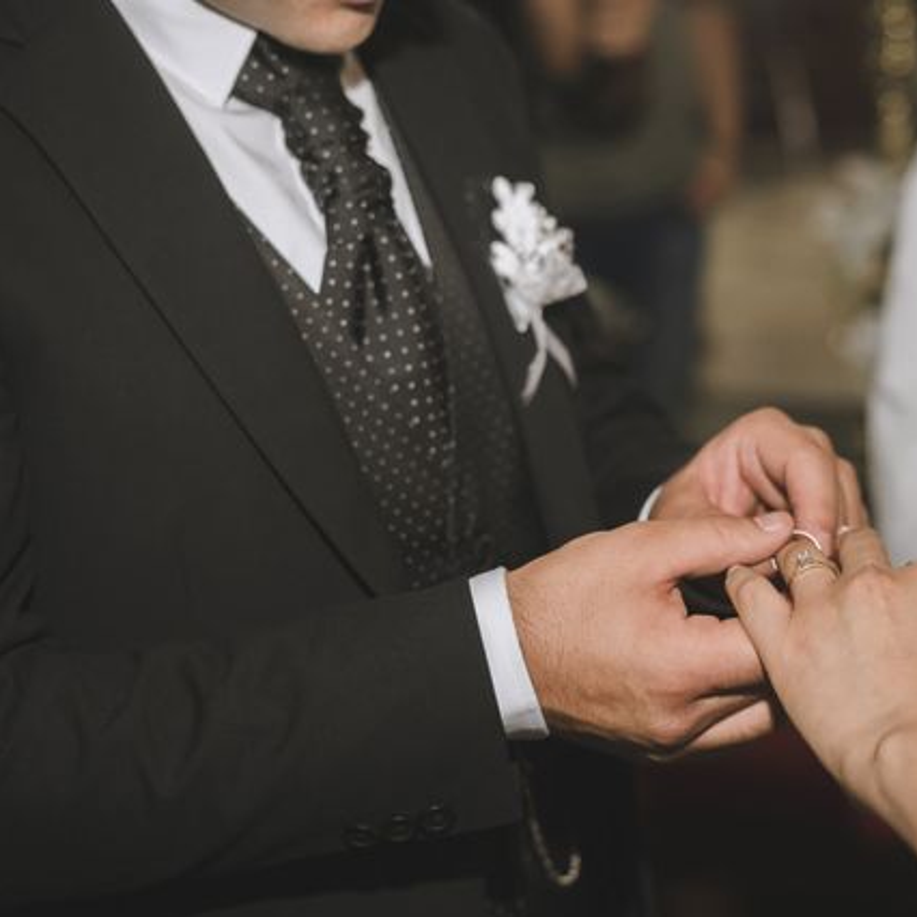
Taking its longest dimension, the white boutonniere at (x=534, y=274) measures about 11.4 centimetres.
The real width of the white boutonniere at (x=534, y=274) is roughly 4.2 centimetres.
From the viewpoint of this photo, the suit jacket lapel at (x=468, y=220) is 108.1 centimetres away.
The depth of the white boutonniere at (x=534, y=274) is 107.7 centimetres.
